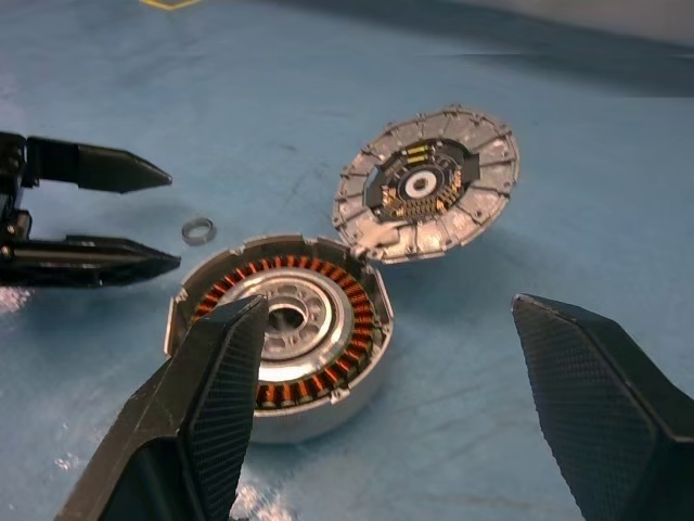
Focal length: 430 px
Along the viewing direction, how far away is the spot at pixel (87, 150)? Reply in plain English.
The spot at pixel (87, 150) has a depth from the camera of 9.7 in.
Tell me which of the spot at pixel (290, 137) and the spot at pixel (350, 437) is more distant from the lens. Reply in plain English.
Between the spot at pixel (350, 437) and the spot at pixel (290, 137), the one that lies farther from the camera is the spot at pixel (290, 137).
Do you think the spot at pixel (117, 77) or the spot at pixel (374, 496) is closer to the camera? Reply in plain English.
Looking at the spot at pixel (117, 77) and the spot at pixel (374, 496), what sits nearer the lens is the spot at pixel (374, 496).
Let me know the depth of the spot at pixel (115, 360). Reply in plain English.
In camera coordinates, the spot at pixel (115, 360) has a depth of 8.2 in.
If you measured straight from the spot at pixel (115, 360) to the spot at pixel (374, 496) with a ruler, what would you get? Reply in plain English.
The spot at pixel (115, 360) and the spot at pixel (374, 496) sit about 5.4 in from each other.
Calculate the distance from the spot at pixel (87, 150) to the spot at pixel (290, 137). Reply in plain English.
The distance from the spot at pixel (87, 150) to the spot at pixel (290, 137) is 6.1 in.
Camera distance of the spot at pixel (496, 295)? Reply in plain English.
The z-distance from the camera to the spot at pixel (496, 295) is 9.1 in.
